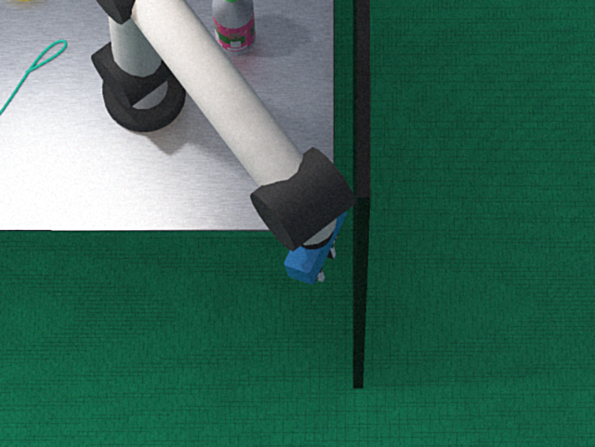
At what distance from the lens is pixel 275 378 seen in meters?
4.926

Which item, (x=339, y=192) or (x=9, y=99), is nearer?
(x=339, y=192)

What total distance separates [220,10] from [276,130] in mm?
498

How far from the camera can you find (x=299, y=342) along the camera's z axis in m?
4.950

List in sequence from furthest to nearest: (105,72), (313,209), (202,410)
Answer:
(202,410), (105,72), (313,209)

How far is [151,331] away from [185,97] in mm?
939

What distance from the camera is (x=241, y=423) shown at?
4897 millimetres

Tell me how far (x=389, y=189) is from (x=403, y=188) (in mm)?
28

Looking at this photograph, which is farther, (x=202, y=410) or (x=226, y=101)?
(x=202, y=410)

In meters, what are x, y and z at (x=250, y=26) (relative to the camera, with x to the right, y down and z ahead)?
(-0.077, -0.321, 4.084)

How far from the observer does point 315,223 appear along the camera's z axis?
3.572m

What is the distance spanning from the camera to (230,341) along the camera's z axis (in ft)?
16.248

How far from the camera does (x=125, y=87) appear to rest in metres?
3.951

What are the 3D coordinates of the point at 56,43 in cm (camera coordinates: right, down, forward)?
(-40.1, -29.9, 416.6)

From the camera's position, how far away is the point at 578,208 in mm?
5034

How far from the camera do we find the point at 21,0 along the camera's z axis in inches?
165.21

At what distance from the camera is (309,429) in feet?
16.046

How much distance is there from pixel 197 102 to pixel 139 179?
50.3 cm

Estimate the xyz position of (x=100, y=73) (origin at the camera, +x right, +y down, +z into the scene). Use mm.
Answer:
(-315, -241, 4016)

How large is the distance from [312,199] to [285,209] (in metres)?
0.042

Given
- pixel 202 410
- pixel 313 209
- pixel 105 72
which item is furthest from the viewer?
pixel 202 410

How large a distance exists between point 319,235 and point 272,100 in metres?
0.550
